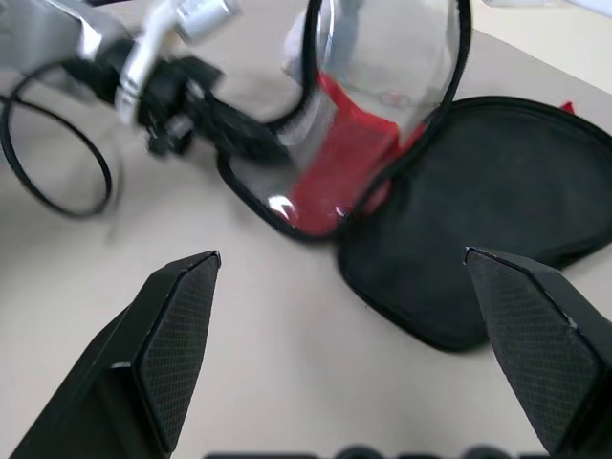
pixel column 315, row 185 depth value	27.2 cm
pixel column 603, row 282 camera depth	24.1 cm
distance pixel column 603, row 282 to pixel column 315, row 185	19.9 cm
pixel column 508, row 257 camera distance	8.8 cm
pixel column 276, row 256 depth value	25.4 cm
